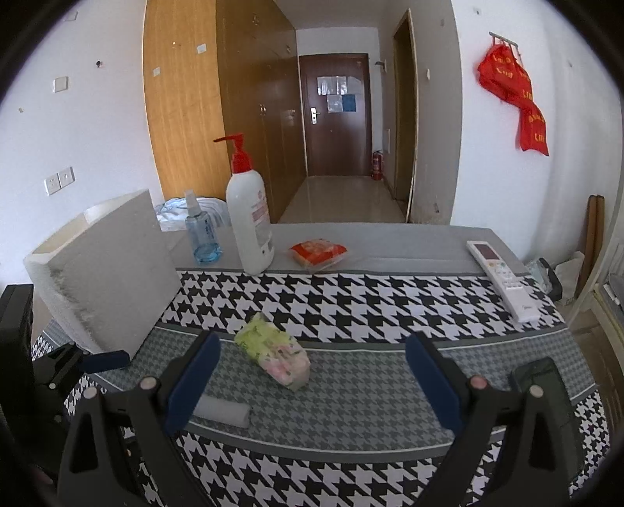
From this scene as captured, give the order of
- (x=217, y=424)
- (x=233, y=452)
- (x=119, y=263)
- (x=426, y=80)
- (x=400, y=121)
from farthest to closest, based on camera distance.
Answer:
1. (x=400, y=121)
2. (x=426, y=80)
3. (x=119, y=263)
4. (x=217, y=424)
5. (x=233, y=452)

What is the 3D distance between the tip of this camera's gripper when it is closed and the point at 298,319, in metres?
0.146

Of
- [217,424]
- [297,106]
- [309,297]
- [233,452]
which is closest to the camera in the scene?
[233,452]

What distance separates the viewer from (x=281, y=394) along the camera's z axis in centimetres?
19.4

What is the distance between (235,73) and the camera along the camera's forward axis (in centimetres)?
111.0

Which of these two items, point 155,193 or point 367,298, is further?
point 155,193

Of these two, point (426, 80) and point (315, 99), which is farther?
point (315, 99)

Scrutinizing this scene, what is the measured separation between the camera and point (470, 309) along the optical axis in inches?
9.99

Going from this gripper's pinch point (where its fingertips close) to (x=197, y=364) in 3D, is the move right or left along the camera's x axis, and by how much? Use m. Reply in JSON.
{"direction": "left", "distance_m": 0.048}

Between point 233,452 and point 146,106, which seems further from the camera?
point 146,106

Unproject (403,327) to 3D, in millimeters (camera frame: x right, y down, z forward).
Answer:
(102, 70, 247)

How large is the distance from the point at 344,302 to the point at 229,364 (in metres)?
0.152

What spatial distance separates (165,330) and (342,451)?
0.827 feet

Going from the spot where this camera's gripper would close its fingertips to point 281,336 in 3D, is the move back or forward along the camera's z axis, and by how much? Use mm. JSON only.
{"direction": "forward", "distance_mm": 91}

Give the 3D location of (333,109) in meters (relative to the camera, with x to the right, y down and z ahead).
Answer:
(0.318, -2.345, 3.036)

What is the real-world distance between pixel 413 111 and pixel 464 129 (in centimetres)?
152.9

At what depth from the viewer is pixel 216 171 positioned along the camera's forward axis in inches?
50.99

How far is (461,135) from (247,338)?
127.8cm

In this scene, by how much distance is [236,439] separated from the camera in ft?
0.511

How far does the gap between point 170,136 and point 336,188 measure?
2.270 meters

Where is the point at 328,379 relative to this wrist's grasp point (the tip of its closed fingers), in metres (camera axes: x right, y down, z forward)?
(0.015, 0.070, 0.076)

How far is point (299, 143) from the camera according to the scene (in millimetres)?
3097

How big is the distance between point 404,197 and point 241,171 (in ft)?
8.857

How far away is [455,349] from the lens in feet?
0.693

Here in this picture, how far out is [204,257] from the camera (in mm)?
380

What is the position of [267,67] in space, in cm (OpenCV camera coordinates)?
(-40.5, -179.2, 158.2)

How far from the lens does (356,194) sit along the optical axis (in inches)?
112.47
